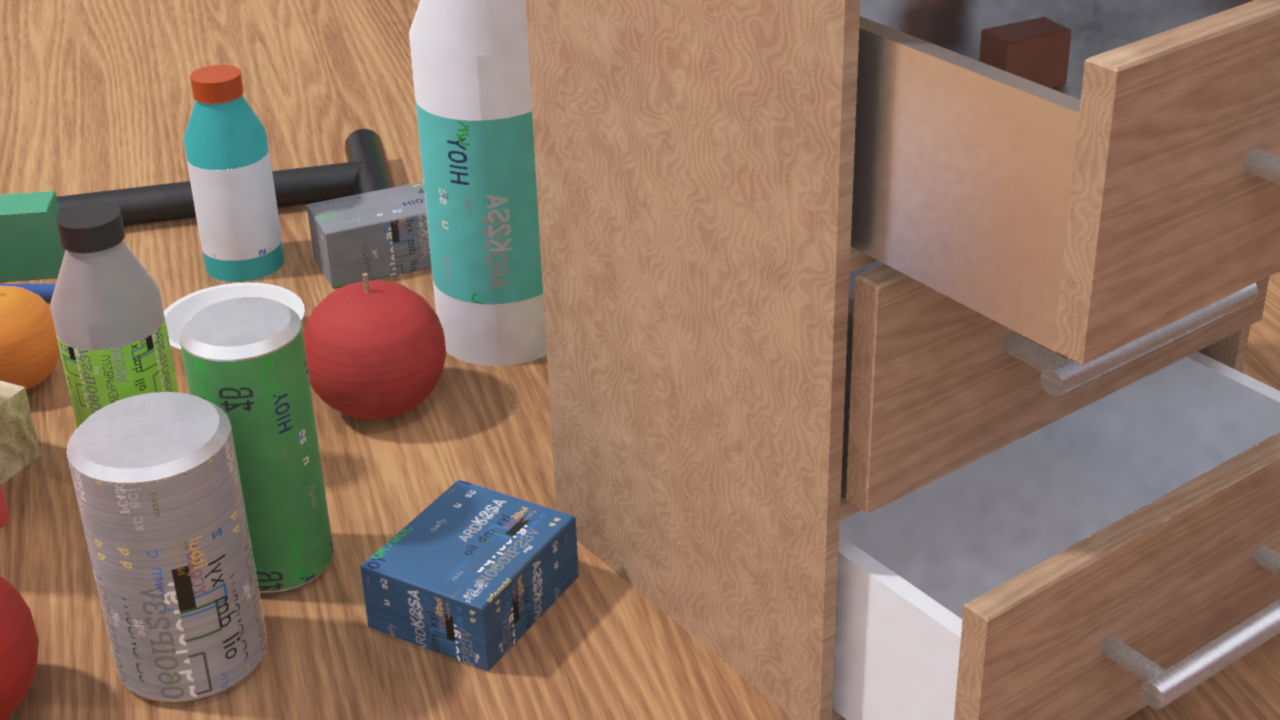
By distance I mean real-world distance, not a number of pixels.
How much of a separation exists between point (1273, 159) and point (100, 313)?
0.542 meters

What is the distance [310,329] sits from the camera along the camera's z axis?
92.5 cm

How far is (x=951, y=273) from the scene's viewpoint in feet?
1.924

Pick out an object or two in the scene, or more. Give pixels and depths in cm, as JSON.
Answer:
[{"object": "can", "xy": [269, 430], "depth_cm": 77.5}]

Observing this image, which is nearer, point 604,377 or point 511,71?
point 604,377

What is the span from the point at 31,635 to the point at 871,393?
36.6 cm

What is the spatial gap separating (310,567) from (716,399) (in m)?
0.231

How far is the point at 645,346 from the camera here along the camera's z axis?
2.429ft

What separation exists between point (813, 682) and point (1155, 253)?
0.834ft

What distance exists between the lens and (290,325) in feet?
2.530

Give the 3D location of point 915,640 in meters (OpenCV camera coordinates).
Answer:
(0.105, 0.107, 0.671)

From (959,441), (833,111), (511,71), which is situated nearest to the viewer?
(833,111)

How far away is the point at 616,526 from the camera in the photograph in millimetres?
815

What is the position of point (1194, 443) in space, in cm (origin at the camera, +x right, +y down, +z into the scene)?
(26.2, 3.9, 83.0)

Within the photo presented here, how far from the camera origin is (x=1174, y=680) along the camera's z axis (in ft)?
2.174

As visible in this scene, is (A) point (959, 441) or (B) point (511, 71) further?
(B) point (511, 71)

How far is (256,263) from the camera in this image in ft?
3.581

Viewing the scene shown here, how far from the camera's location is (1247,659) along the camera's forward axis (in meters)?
0.766
